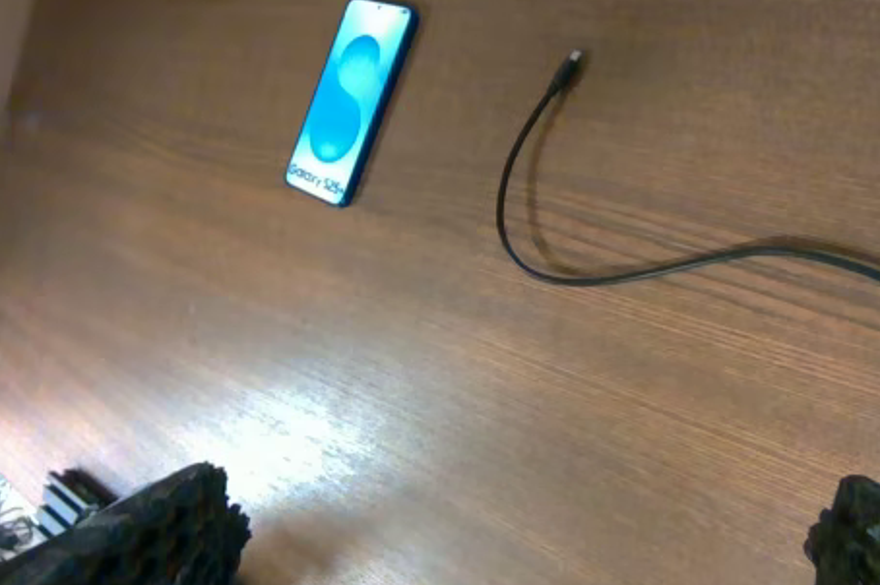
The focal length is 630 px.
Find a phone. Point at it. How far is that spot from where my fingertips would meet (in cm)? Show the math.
Where the fingertips would meet: pixel (531, 502), depth ≈ 9.5 cm
Phone: pixel (373, 39), depth ≈ 48.7 cm
Forward = object depth − fingertip depth = 48.7 − 9.5 = 39.2 cm
Right of the fingertips ≈ -12.4 cm
Down from the fingertips ≈ -21.5 cm
Straight-line distance = √(forward² + right² + down²) = √(39.2² + (-12.4)² + (-21.5)²) = 46.4 cm
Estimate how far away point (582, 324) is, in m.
0.38
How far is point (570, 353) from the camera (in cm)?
37.9
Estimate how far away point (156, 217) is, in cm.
60.4
